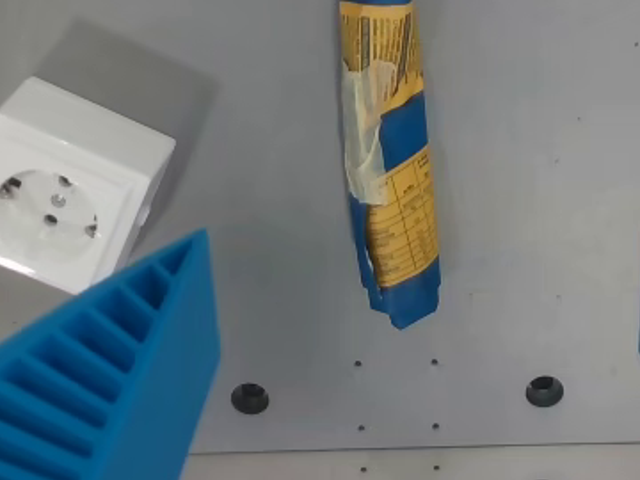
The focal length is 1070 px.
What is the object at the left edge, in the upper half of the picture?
A white power socket
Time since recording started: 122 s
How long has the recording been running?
122 seconds
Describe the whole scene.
A grey panel with several holes is seen from above, with a white power socket on the left and a rolled or folded blue and yellow wrapper near the top centre. A blue ribbed wedge, probably part of the gripper, reaches in from the lower left corner.
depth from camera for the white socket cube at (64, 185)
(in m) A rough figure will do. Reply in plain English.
I'd say 0.44 metres.
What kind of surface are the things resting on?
They are on a flat, plain grey surface with some small holes in it.
